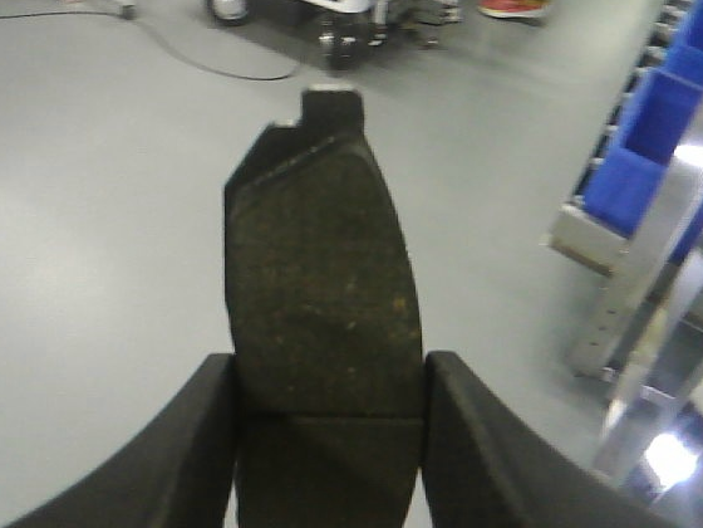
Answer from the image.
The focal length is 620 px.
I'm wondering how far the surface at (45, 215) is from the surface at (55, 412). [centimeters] ~58.3 cm
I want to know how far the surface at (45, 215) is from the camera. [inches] ~60.9 in
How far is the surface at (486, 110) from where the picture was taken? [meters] ~2.070 m
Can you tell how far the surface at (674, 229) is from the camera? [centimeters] ~100.1 cm
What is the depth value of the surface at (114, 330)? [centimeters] ~132.3 cm
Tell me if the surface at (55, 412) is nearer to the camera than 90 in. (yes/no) Yes
